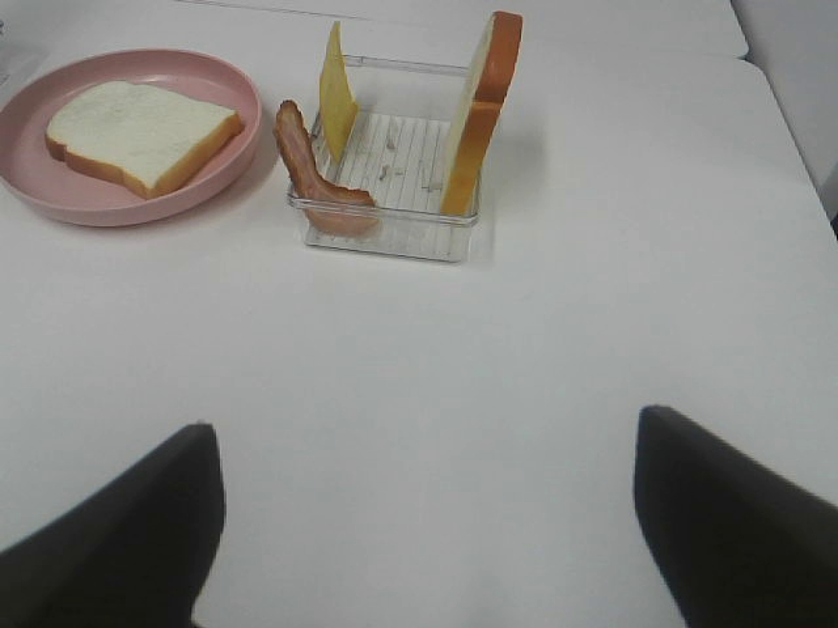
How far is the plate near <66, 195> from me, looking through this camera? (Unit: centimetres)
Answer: The estimated depth of the plate near <66, 195> from the camera is 49.6 cm.
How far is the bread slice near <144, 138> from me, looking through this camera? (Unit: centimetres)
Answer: The estimated depth of the bread slice near <144, 138> from the camera is 51.2 cm.
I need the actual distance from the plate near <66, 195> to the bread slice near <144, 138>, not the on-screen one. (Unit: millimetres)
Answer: The Euclidean distance from the plate near <66, 195> to the bread slice near <144, 138> measures 72 mm.
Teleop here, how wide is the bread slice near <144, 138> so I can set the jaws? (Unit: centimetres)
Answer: Width-wise, the bread slice near <144, 138> comes in at 12.8 cm.
